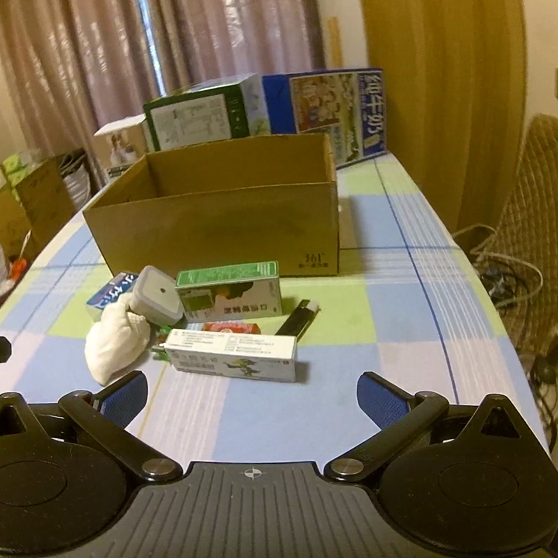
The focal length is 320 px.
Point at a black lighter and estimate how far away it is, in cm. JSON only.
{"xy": [298, 318], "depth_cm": 35.4}
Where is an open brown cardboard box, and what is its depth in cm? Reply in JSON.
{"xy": [219, 228], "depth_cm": 37.9}
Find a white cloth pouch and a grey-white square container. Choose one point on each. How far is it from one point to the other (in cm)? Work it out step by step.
White cloth pouch: at (116, 339), depth ≈ 32.4 cm
Grey-white square container: at (159, 296), depth ≈ 37.0 cm
Offset across the image ≈ 5.9 cm
Depth offset = 37.0 - 32.4 = 4.6 cm
Total distance = √(offset across the image² + depth offset²) = √(5.9² + 4.6²) = 7.5 cm
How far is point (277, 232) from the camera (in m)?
0.372
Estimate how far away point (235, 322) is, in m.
0.364
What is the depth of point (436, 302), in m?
0.343
